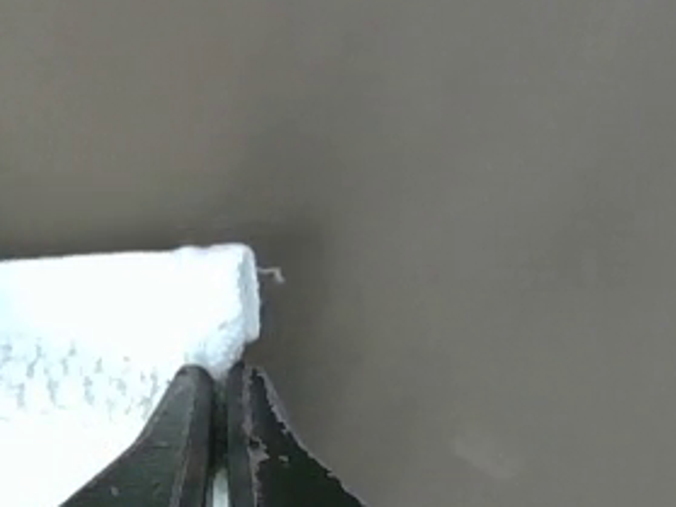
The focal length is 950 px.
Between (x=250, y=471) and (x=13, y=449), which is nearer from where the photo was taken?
(x=250, y=471)

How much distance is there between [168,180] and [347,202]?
0.098 feet

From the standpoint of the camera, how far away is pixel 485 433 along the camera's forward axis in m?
0.167

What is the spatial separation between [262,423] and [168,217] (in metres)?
0.054

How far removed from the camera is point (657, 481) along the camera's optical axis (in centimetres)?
17.0

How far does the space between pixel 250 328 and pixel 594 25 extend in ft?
0.236

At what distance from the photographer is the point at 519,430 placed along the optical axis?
16.8cm

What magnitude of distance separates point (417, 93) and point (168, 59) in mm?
41

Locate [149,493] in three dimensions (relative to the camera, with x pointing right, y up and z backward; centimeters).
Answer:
(-1.8, -2.3, -9.1)

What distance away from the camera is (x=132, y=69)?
5.98 inches

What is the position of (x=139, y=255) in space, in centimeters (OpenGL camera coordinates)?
(-3.2, 0.0, -14.9)

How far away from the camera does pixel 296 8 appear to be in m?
0.151

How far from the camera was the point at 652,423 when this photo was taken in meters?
0.168

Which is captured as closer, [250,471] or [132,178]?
[250,471]

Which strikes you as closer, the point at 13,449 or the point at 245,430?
the point at 245,430

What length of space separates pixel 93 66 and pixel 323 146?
40 millimetres

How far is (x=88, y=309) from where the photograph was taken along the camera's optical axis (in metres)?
0.147

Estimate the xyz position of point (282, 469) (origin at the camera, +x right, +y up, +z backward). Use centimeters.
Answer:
(-0.6, -2.3, -9.9)

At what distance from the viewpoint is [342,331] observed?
0.534 feet

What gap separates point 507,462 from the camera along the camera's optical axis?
0.553ft

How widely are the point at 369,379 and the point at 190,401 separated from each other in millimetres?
50
